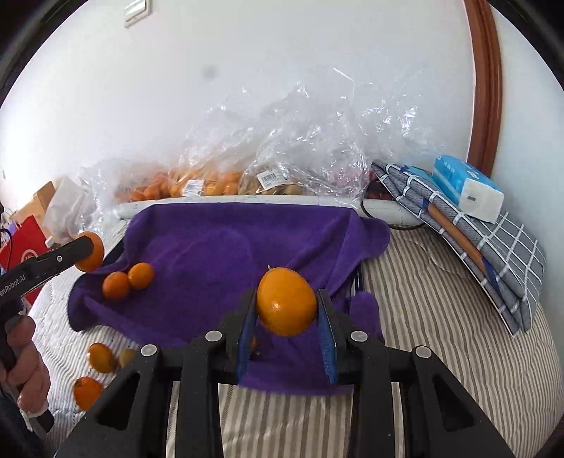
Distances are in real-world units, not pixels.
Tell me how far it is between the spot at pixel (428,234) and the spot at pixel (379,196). About 9.8 centimetres.
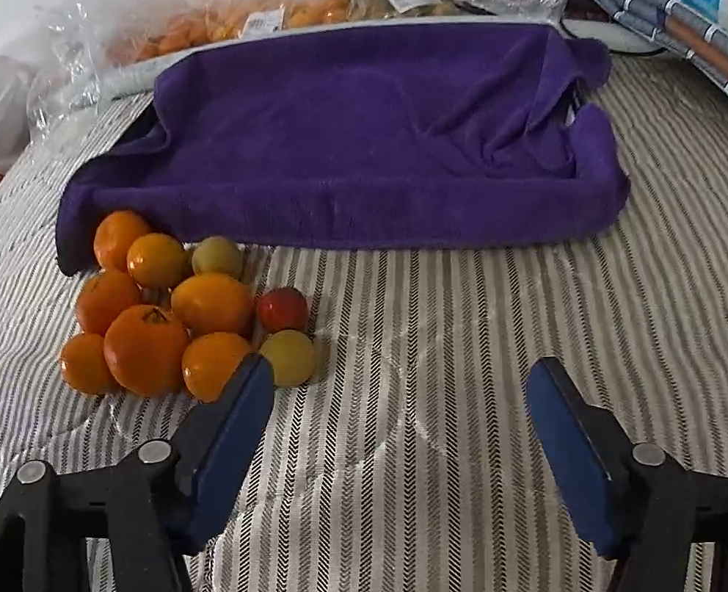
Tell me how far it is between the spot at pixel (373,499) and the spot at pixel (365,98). About 27.0 centimetres.
